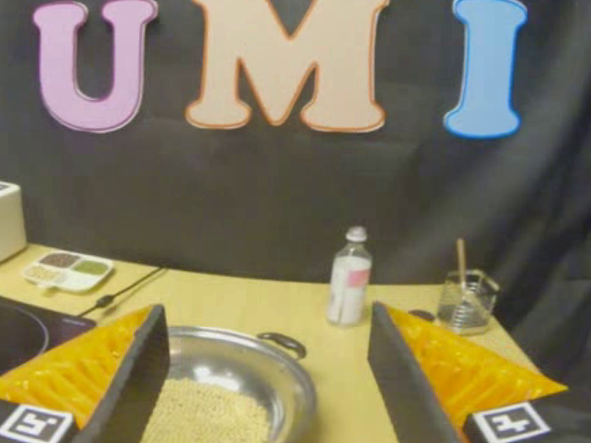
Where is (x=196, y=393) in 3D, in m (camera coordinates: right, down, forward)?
(-0.124, 0.268, 0.530)

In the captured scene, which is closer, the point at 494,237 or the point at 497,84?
the point at 497,84

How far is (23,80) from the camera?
2.418 ft

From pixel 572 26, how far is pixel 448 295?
0.643 metres

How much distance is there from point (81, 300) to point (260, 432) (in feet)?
1.423

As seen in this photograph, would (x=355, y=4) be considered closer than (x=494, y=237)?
Yes

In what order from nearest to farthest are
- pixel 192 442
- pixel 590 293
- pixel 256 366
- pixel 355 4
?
pixel 192 442, pixel 256 366, pixel 355 4, pixel 590 293

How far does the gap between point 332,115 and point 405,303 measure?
43.7cm

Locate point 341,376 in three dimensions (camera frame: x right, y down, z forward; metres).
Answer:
(0.069, 0.265, 0.609)

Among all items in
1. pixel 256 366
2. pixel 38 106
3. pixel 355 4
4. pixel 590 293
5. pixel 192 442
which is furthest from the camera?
pixel 590 293

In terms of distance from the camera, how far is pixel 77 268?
79.8cm

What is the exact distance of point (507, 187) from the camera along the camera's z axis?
2.597 feet

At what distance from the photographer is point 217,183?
824 mm

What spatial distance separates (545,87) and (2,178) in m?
1.187

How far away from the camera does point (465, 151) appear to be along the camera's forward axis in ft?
2.548

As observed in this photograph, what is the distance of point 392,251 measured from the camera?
0.873 m

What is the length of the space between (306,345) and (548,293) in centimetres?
60.9

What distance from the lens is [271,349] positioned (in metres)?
0.552

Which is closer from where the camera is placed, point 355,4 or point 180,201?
point 355,4

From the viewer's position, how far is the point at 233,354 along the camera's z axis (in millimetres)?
554

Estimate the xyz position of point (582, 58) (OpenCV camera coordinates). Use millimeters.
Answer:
(586, -328, 672)

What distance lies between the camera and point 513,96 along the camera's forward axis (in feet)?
2.373

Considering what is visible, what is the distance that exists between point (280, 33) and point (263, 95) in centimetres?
13.2
